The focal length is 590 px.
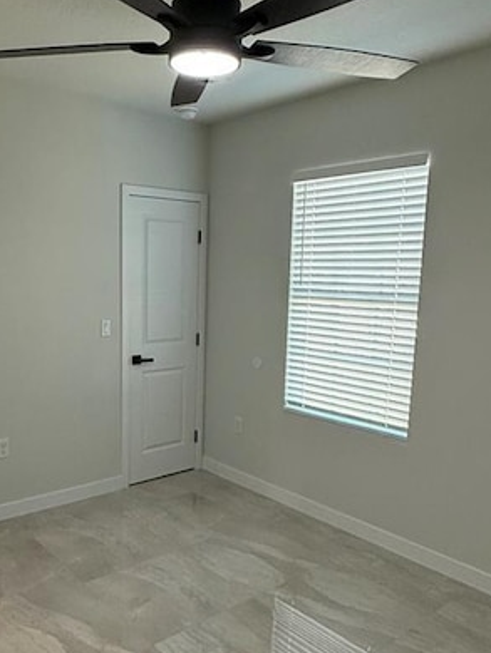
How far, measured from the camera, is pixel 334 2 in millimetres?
1590

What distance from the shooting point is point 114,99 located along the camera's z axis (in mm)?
3830

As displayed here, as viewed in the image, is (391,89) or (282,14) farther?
(391,89)

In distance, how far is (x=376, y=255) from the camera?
3.55 metres

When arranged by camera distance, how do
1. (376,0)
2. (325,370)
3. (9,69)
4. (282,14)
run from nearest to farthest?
(282,14) → (376,0) → (9,69) → (325,370)

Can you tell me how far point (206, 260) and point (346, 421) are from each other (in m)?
1.67

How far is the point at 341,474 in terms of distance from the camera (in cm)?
374

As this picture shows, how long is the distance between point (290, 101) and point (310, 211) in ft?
2.37

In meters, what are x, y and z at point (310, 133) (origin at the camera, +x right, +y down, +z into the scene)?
(0.38, -1.19, 3.85)

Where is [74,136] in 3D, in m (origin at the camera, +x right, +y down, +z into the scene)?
(-1.10, -1.19, 3.72)

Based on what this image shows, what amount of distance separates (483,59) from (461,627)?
2678 millimetres

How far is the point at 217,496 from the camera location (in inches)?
164

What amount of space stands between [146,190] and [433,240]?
1.95m

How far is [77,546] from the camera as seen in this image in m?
3.26

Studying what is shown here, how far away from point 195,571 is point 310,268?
6.53 feet

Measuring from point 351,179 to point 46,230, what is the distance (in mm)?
1887

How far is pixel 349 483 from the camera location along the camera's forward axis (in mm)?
3698

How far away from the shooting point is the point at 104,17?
2530 mm

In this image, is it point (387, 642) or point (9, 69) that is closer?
point (387, 642)

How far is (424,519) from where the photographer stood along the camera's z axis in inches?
131

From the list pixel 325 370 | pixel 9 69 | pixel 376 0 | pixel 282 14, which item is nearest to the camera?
pixel 282 14

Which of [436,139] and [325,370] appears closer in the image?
[436,139]

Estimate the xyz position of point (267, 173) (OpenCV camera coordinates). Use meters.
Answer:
(0.12, -1.03, 4.13)
